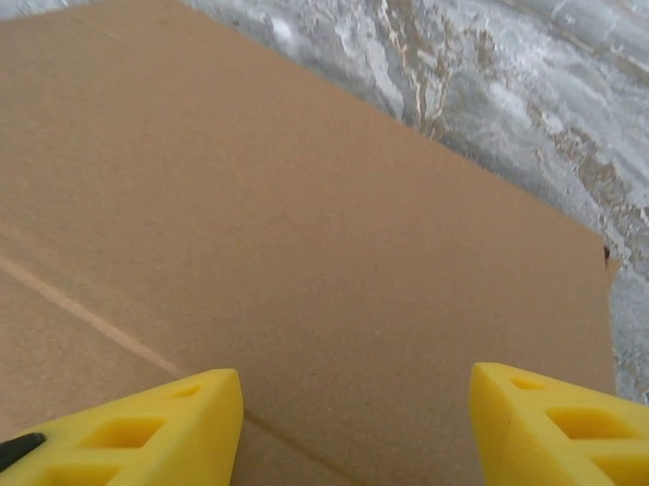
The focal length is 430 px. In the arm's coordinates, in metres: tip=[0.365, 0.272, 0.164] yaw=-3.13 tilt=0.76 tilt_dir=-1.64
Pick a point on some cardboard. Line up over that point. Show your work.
Cardboard: pixel (212, 210)
Where the gripper would land: (346, 380)
Error right in the image ≈ -0.044 m
Error up in the image ≈ 0.056 m
Image right, in the arm's axes = (cos(yaw), sin(yaw)) = (cos(-3.13), sin(-3.13)) = (-1.000, -0.012)
Image up, in the arm's axes = (-sin(yaw), cos(yaw)) = (0.012, -1.000)
Move = error right × image right + error up × image up = -0.044 × (-1.000, -0.012) + 0.056 × (0.012, -1.000) = (0.045, -0.055) m
New position = tip + move = (0.365, 0.272) + (0.045, -0.055) = (0.410, 0.217) m
Length of the move = √(0.045² + (-0.055)²) = 0.071 m
Lined up to begin with (within 0.02 m)? 0.071 ≥ 0.02, so no
